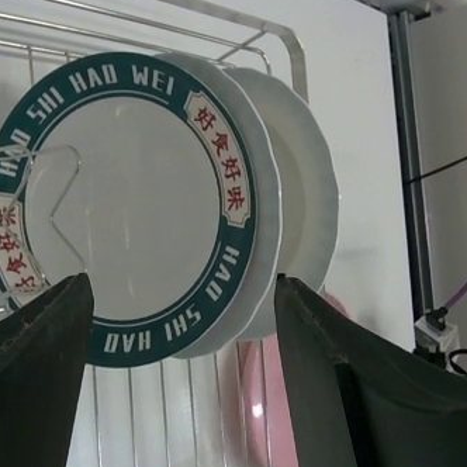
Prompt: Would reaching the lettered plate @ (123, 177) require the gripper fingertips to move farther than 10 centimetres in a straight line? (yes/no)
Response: Yes.

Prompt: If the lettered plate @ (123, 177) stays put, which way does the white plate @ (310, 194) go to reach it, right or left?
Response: Left.

